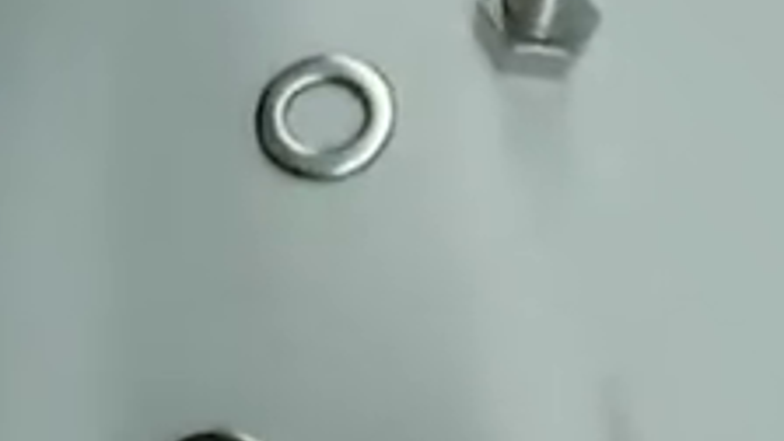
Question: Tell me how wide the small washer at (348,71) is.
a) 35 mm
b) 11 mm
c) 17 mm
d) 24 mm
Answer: a

